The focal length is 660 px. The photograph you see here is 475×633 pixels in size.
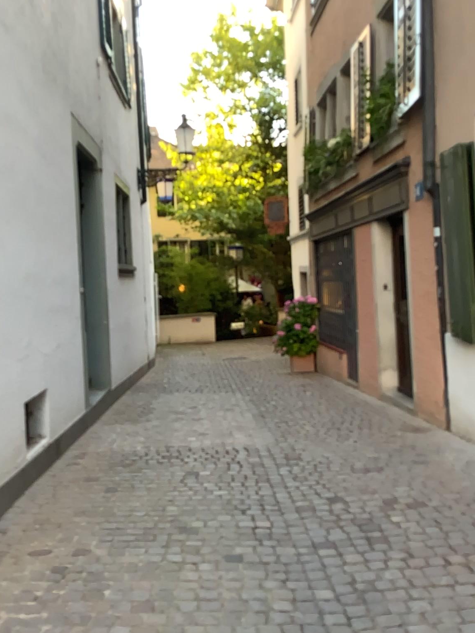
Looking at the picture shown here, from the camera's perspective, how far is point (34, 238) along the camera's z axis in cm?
477

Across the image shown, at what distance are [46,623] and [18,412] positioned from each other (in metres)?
1.95

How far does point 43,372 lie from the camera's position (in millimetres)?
4908

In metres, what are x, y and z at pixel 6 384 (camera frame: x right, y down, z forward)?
(-1.43, 0.42, 4.04)

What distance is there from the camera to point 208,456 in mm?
5051

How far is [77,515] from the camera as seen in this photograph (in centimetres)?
378

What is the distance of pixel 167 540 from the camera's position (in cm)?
344

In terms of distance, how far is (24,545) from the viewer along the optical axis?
3.36 m

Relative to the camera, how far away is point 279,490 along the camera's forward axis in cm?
429

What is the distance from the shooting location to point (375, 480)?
4432mm

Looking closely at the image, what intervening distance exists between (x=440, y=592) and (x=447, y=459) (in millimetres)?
2202

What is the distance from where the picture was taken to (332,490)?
14.1 ft

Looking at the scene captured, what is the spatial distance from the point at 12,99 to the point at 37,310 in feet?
4.95

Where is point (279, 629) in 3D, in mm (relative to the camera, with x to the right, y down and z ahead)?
(156, 1180, 2548)

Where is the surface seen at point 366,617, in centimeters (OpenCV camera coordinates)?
(51, 118, 267)
